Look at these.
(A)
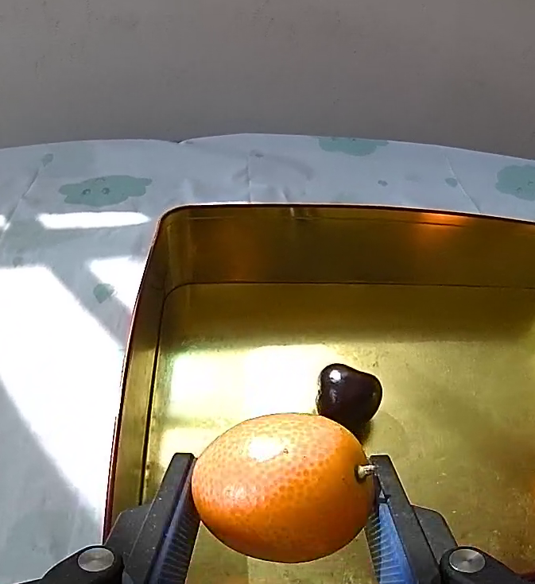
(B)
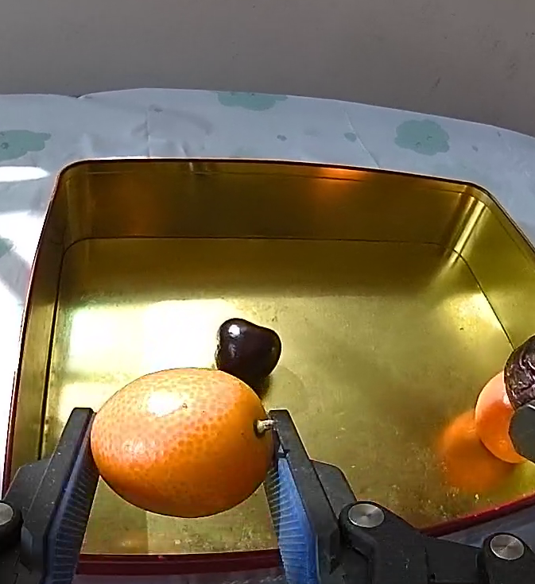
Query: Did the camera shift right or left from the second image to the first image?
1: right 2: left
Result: 2
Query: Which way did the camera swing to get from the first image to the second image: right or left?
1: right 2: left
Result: 1
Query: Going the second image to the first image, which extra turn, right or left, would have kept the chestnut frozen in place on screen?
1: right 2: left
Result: 1
